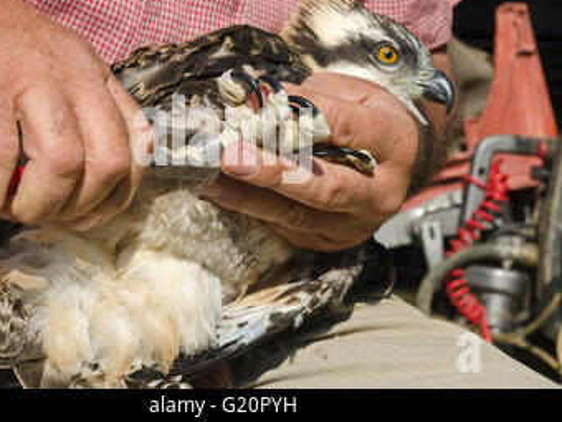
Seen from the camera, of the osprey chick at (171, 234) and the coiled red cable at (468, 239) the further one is the coiled red cable.
